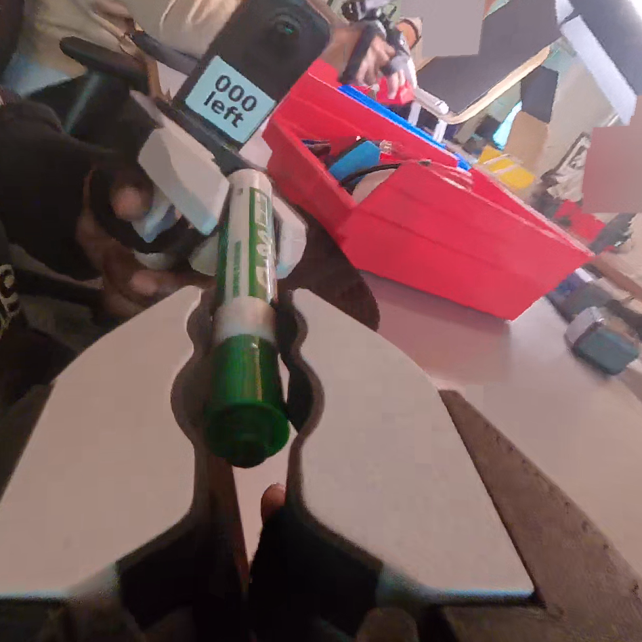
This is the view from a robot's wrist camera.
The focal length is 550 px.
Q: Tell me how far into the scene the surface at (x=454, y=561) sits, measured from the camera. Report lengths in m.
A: Approximately 0.069 metres
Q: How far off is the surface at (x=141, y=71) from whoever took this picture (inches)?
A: Approximately 34.3 inches
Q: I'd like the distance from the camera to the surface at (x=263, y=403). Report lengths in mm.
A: Approximately 106 millimetres
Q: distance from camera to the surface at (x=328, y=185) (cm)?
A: Approximately 46.5 centimetres
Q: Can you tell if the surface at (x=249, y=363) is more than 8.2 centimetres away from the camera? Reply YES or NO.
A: YES
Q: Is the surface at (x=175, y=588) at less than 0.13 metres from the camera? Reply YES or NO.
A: YES
